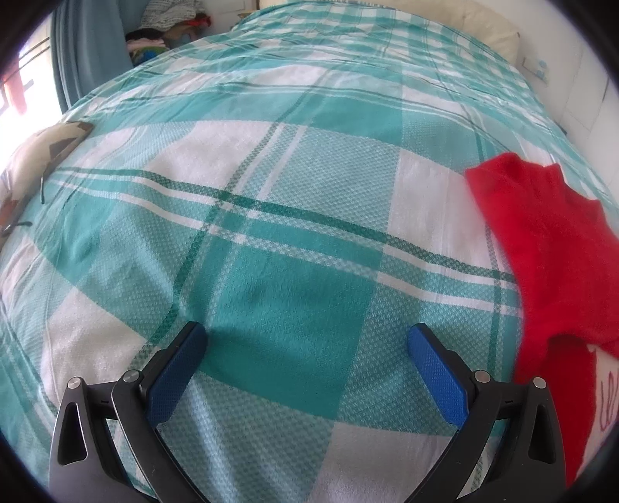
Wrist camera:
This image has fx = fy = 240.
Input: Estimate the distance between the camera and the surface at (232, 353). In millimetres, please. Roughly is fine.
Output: 95
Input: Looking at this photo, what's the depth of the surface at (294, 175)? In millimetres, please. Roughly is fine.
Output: 136
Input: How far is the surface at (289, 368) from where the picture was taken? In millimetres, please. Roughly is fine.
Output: 93
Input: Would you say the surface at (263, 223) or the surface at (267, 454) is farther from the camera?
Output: surface at (263, 223)
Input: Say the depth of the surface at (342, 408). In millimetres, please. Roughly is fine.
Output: 84
